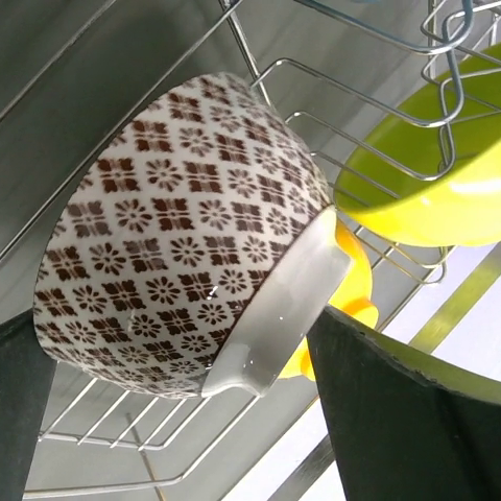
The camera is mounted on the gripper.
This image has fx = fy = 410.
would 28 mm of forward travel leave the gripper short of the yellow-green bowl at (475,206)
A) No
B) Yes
B)

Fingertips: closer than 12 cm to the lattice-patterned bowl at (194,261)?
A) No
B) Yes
B)

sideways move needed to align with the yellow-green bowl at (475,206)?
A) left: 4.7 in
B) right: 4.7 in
B)

